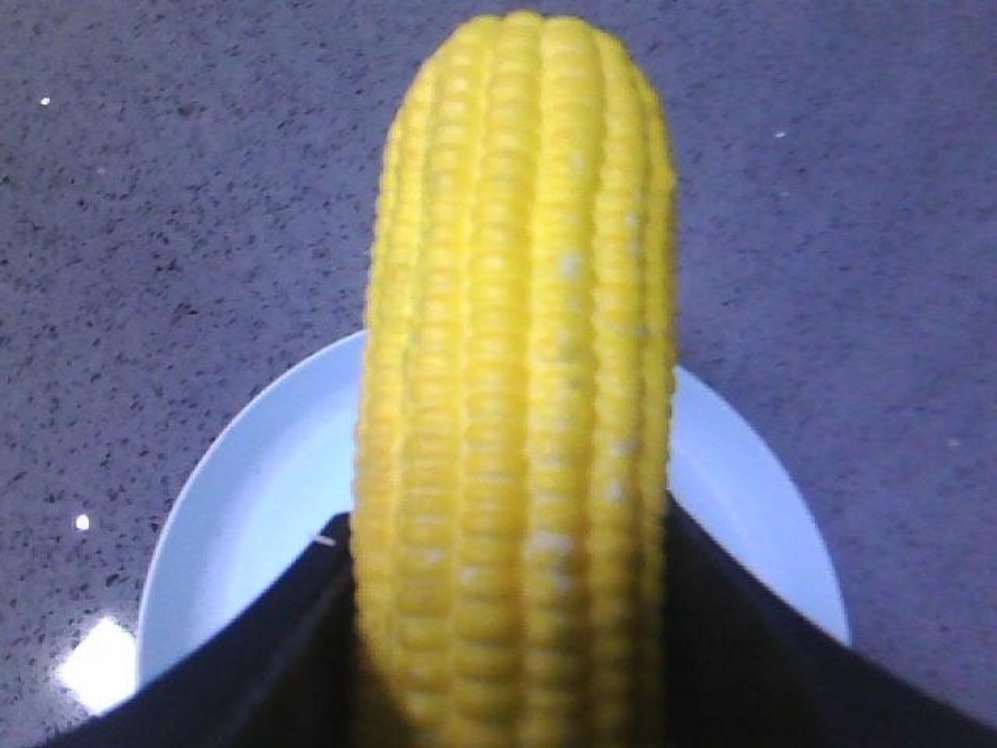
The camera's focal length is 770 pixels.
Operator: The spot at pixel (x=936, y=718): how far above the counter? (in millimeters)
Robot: 167 millimetres
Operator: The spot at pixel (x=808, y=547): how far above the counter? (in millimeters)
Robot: 18 millimetres
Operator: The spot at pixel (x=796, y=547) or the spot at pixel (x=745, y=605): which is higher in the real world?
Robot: the spot at pixel (x=745, y=605)
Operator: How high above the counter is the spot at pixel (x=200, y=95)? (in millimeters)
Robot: 0 millimetres
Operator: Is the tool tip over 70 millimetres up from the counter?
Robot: yes
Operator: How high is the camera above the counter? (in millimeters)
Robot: 234 millimetres
